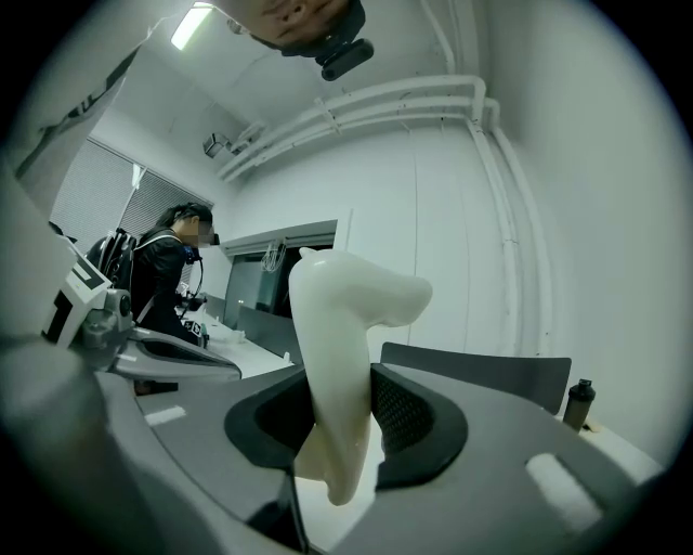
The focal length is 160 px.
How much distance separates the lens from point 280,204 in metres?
1.61

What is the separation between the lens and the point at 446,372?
492 millimetres

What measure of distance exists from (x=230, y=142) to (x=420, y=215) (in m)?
2.82

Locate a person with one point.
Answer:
(168,276)

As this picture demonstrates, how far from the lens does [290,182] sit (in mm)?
1665

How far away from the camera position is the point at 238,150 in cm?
177.1

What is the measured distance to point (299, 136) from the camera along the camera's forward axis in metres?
1.39

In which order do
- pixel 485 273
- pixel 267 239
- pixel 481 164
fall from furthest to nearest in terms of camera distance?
pixel 267 239, pixel 481 164, pixel 485 273

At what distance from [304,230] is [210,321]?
1.31m

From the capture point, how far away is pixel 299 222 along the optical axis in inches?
54.65

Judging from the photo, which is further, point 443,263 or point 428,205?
point 428,205

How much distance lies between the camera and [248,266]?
196.9 centimetres

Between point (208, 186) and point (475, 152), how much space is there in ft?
10.62

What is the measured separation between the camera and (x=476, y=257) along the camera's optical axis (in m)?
0.76

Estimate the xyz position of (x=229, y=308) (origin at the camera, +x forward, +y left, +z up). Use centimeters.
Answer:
(199.8, 166.9, -43.7)

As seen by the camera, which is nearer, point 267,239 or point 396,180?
point 396,180

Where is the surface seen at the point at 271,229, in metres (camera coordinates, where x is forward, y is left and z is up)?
(1.546, 0.775, 0.492)

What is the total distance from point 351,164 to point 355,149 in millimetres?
241
